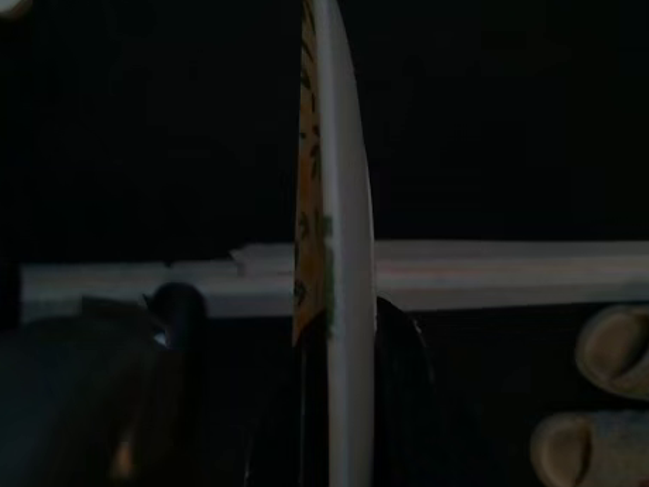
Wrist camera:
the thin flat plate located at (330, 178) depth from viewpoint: 76 millimetres
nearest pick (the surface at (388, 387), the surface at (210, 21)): The surface at (388, 387)
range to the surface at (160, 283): 606 millimetres
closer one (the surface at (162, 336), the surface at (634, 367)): The surface at (162, 336)
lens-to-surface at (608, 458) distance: 592 millimetres
